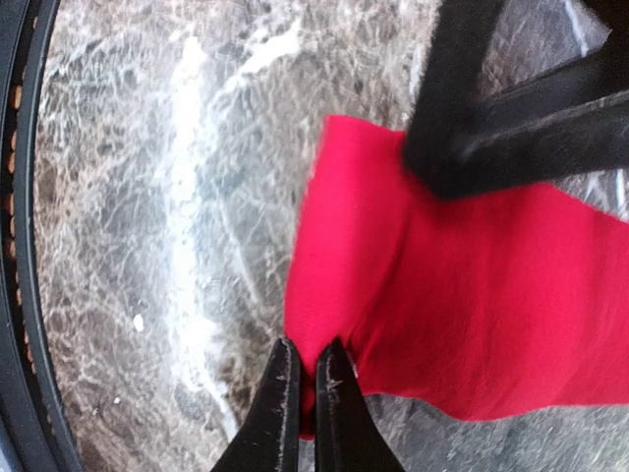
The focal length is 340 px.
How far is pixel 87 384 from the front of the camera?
0.096m

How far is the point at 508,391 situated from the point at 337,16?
0.136 m

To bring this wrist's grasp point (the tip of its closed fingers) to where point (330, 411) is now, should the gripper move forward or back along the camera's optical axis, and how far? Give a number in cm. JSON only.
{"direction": "back", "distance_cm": 2.8}

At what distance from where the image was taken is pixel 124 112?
0.087 meters

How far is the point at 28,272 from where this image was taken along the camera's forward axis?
0.091 m

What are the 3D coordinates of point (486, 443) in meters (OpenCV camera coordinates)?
(0.071, 0.082, 0.102)

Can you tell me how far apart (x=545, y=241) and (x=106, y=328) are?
0.482 ft

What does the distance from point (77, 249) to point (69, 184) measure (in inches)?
0.82

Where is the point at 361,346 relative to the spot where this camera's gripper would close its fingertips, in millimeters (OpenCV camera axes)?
(15, 1, 10)

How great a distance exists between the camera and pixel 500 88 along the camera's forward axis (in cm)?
8.9

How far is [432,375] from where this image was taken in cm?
9.3

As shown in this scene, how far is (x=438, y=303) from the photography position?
0.300ft

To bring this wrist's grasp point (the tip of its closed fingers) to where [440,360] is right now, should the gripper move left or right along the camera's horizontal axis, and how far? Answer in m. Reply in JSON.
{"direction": "right", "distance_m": 0.041}

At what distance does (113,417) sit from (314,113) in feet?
0.405

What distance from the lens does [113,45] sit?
8.5cm

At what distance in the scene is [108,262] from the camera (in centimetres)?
9.2

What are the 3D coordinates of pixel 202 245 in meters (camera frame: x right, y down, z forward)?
(-0.029, 0.002, 0.092)

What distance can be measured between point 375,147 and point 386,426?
0.293ft

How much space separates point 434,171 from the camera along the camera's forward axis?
0.219 ft

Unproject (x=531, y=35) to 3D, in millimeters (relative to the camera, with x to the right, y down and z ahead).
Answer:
(82, -72, 87)

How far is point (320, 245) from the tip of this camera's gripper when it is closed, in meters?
0.029

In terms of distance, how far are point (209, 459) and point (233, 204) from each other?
0.296 ft
